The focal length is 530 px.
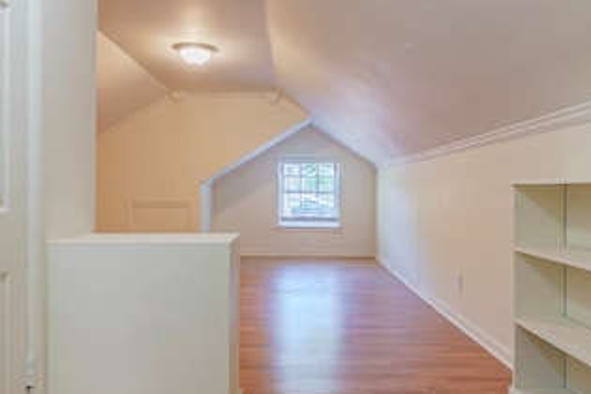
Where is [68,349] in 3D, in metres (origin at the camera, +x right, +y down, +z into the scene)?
(-0.78, 0.53, 1.90)

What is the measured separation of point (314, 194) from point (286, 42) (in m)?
3.98

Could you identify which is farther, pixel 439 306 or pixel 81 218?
pixel 439 306

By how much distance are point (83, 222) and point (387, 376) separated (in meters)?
1.65

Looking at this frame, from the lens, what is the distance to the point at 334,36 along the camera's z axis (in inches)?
124

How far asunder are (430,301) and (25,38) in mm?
3619

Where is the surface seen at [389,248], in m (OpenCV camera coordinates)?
(1.15, 0.62, 6.48)

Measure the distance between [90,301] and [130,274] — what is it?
0.16 m

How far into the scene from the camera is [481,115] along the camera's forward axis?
2.85 m

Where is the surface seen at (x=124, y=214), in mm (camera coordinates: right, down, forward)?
(-1991, 202, 6363)

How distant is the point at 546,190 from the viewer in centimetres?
223

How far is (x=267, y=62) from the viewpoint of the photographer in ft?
15.7

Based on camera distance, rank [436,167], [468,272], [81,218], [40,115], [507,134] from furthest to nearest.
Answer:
1. [436,167]
2. [468,272]
3. [507,134]
4. [81,218]
5. [40,115]

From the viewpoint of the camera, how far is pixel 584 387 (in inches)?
84.4

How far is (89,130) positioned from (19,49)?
1.91 ft

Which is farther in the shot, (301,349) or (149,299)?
(301,349)

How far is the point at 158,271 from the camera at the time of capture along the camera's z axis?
1.89 meters

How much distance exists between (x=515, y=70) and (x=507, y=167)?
2.89ft

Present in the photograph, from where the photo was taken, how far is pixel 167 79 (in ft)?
18.2

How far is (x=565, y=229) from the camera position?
2218 millimetres

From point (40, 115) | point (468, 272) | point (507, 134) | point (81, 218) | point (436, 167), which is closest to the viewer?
point (40, 115)

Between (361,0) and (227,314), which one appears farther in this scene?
(361,0)

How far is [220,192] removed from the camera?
7522mm
